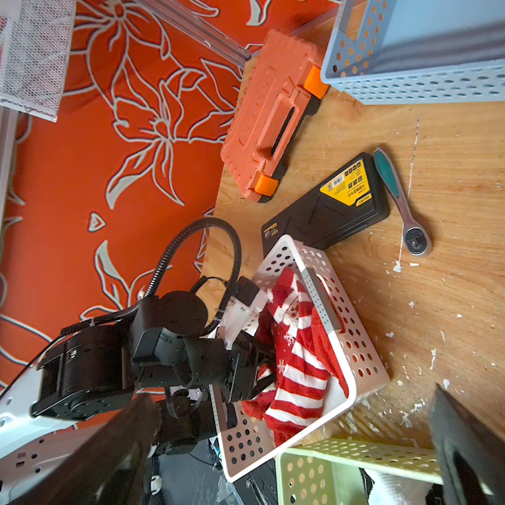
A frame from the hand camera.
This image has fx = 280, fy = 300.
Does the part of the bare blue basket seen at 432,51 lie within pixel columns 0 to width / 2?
no
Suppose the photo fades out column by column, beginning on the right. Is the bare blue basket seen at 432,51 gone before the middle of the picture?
yes
